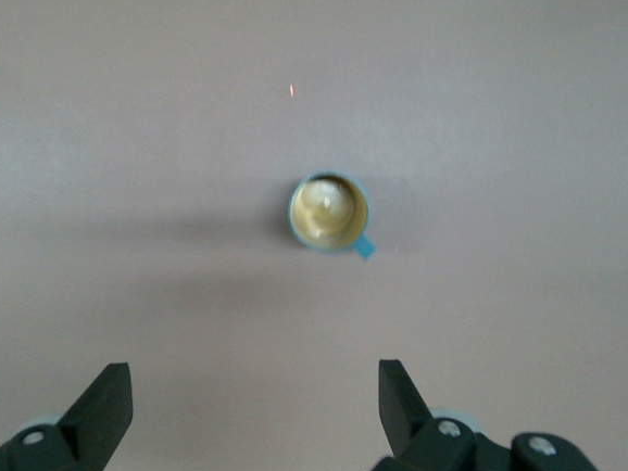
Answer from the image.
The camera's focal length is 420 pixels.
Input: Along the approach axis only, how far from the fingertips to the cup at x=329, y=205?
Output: 0.352 m
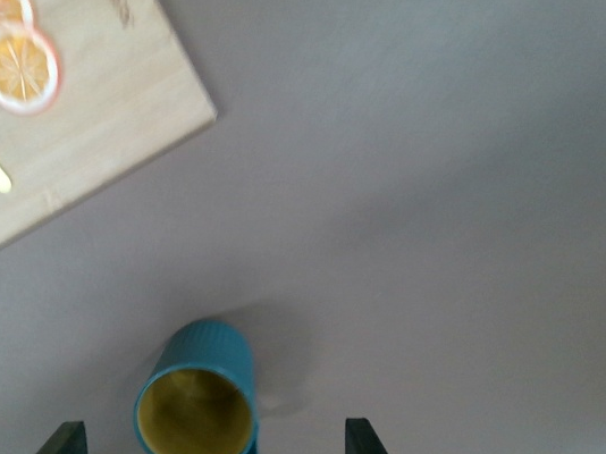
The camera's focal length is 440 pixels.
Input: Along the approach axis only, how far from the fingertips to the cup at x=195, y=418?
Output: 0.182 m
